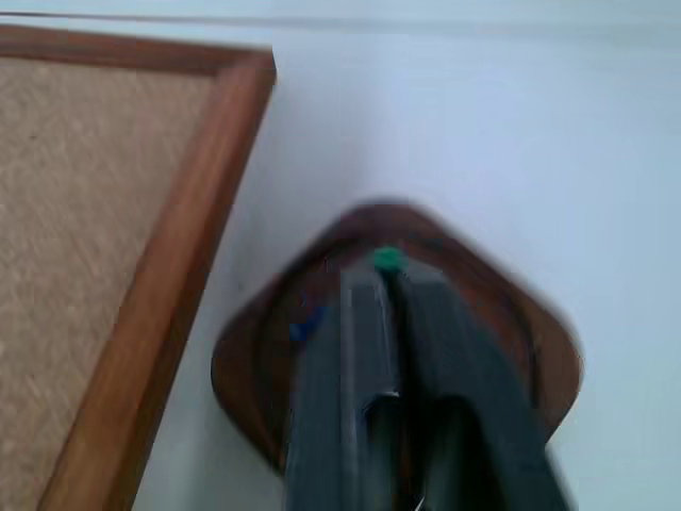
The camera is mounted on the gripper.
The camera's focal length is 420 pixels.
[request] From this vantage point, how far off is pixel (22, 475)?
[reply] around 11.4cm
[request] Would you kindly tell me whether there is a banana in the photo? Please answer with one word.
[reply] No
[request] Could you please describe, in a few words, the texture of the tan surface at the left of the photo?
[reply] Speckled and grainy
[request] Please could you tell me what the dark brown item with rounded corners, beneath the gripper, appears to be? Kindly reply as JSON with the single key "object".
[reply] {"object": "wooden dish or tray"}
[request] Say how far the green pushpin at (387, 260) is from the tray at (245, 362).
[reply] around 5.5cm
